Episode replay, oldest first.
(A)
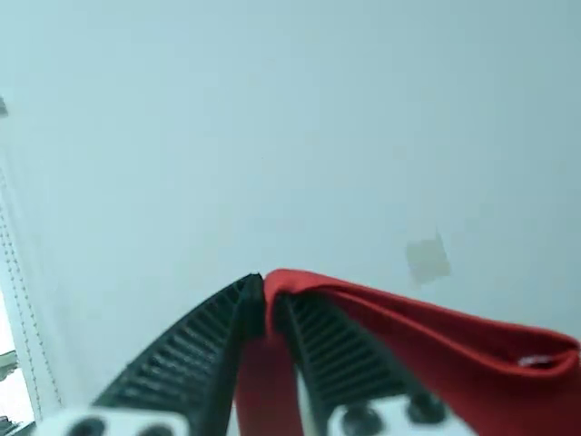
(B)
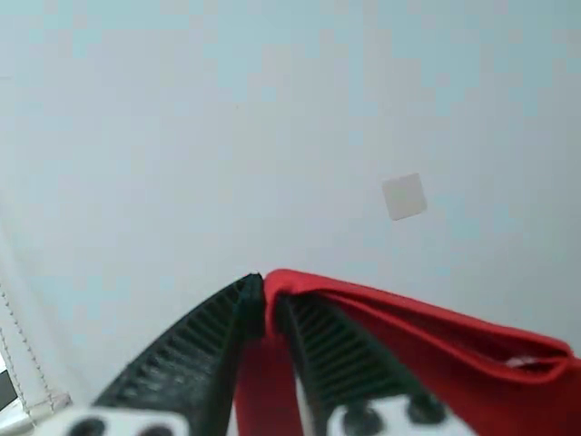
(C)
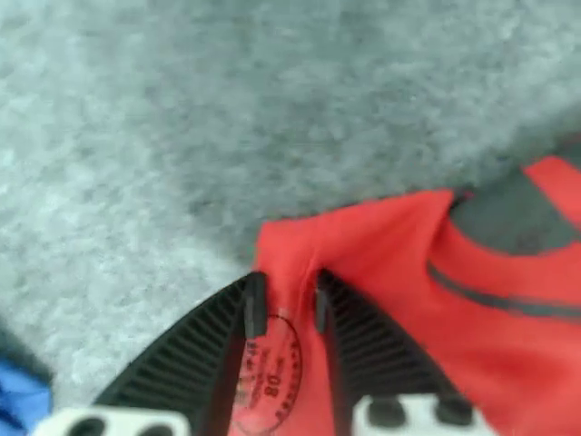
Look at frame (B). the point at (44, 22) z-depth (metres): 0.444
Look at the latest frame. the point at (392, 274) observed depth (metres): 0.125
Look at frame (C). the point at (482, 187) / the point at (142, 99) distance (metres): 0.103
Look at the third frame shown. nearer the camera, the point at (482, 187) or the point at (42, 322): point at (482, 187)
